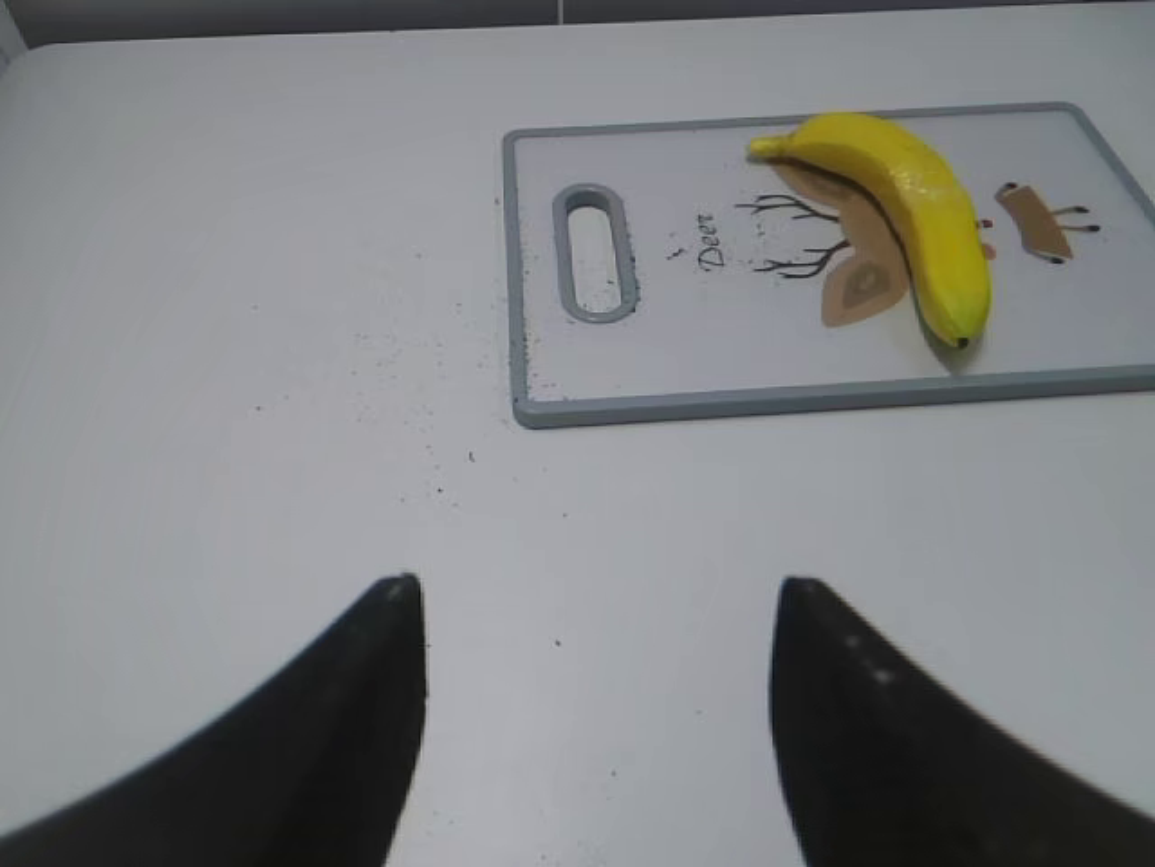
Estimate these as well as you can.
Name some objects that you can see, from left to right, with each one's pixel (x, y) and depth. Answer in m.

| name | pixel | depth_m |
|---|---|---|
| gray cutting board | [708, 333] | 0.440 |
| yellow banana | [932, 215] | 0.445 |

